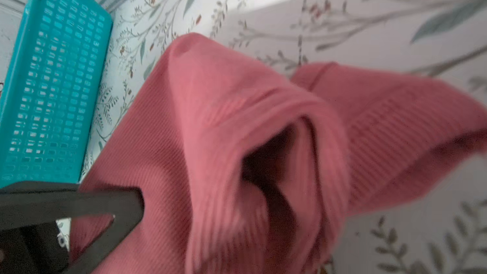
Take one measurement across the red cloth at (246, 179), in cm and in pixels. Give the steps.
Actual span: about 16.1 cm
Opposite edges: (86, 176), (434, 183)
Span in the image = sqrt((434 - 86)^2 + (183 - 176)^2) = 348 px
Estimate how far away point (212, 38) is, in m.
0.193
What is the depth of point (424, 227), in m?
0.085
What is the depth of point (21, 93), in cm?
28.0
